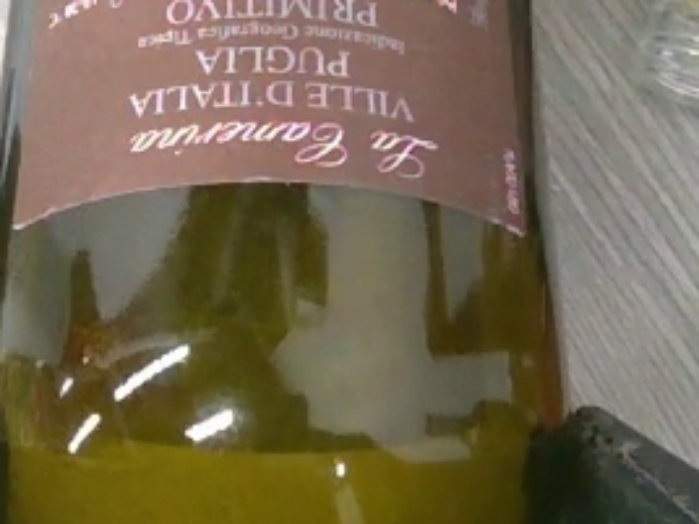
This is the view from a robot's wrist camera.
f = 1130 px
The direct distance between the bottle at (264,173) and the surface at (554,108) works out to 232 mm.
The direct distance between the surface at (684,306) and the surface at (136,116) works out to 228 mm.
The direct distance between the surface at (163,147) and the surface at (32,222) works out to 17 mm.
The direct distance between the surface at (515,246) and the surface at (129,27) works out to 49 mm.
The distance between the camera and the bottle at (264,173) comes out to 114 mm.
